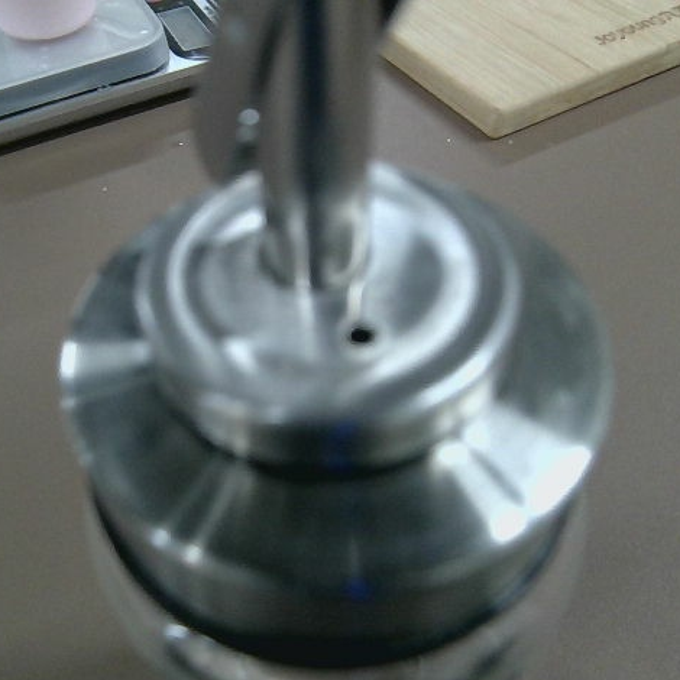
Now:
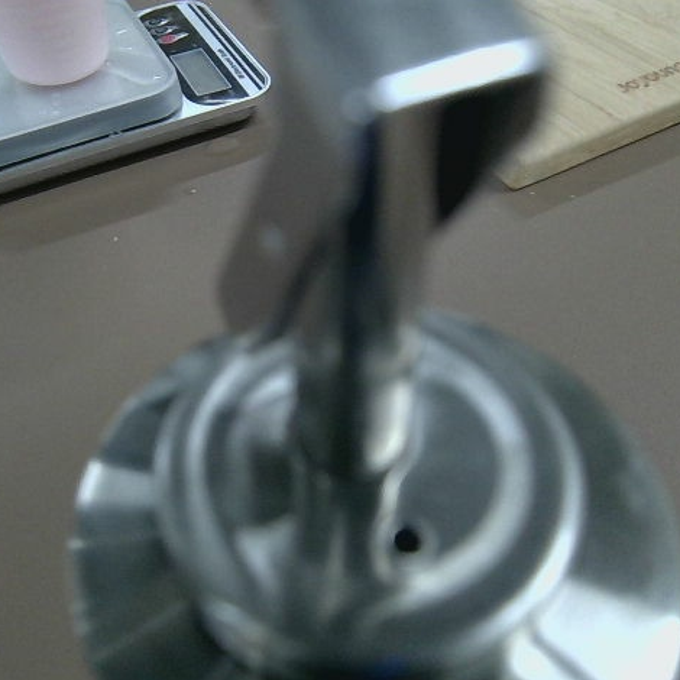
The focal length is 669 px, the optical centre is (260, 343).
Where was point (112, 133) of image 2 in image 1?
[100, 87]
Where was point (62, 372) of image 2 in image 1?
[54, 313]
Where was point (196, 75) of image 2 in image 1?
[183, 32]
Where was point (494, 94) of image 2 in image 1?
out of view
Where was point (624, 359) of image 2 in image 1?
[594, 294]
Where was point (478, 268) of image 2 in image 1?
hidden
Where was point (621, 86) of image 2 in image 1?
[598, 38]
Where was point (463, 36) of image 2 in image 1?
moved
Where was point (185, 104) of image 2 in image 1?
[173, 59]
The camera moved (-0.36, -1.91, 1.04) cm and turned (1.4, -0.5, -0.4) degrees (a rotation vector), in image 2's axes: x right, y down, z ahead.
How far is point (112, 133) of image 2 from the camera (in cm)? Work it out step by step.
Same point in image 1: (100, 87)
Lens distortion: small
Corrected for the turn = (100, 87) rotated by (-1.4, 0.5, 0.4) degrees = (109, 105)
Shift in y = 105 - 133 = -28 px
Pixels from centre = 105 - 343 = -238 px
Depth = (focal length · move down - pixels from centre · move ahead) / shift = (669 · (-1.91) - (-238) · 1.04) / (-28) = (-1277.79 - (-247.52)) / (-28) = -1030.27 / (-28) = 36.8 cm
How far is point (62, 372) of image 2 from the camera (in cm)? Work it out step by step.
Same point in image 1: (54, 313)
Lens distortion: small
Corrected for the turn = (54, 313) rotated by (-1.4, 0.5, 0.4) degrees = (61, 328)
Shift in y = 328 - 372 = -44 px
Pixels from centre = 328 - 343 = -15 px
Depth = (focal length · move down - pixels from centre · move ahead) / shift = (669 · (-1.91) - (-15) · 1.04) / (-44) = (-1277.79 - (-15.6)) / (-44) = -1262.19 / (-44) = 28.7 cm
